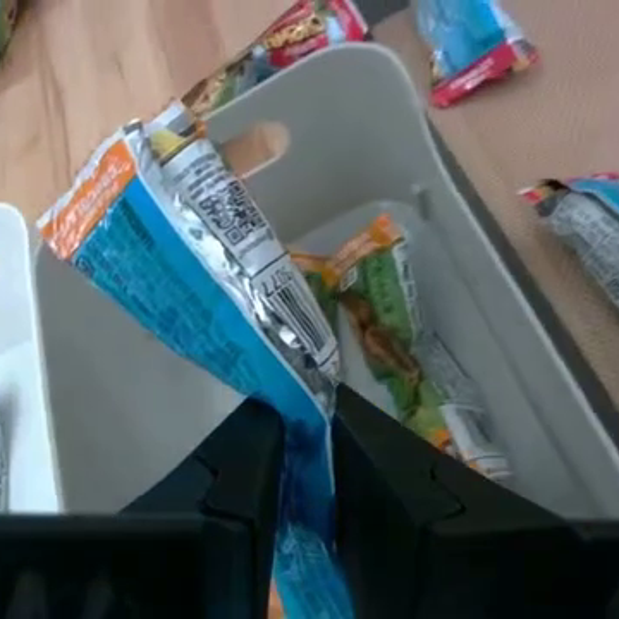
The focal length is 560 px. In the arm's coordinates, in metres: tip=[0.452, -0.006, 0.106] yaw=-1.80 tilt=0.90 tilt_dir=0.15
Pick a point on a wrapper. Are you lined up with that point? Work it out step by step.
Wrapper: at (291, 413)
Spot straight below the gripper: (305, 412)
Offset right in the picture ~ 0.005 m (measured in the arm's xy plane; from this camera angle, the point appears left of the landing spot)
Offset up in the picture ~ -0.006 m
Picture right, in the arm's axes = (cos(yaw), sin(yaw)) = (cos(-1.80), sin(-1.80)) = (-0.227, -0.974)
Picture up, in the arm's axes = (-sin(yaw), cos(yaw)) = (0.974, -0.227)
Move = offset right * picture right + offset up * picture up = 0.005 * (-0.227, -0.974) + (-0.006) * (0.974, -0.227) = (-0.007, -0.004) m
Goal = tip + move = (0.452, -0.006) + (-0.007, -0.004) = (0.445, -0.010) m
Distance to move = sqrt((-0.007)**2 + (-0.004)**2) = 0.008 m
Lined up (within 0.02 m)? 0.008 < 0.02, so yes
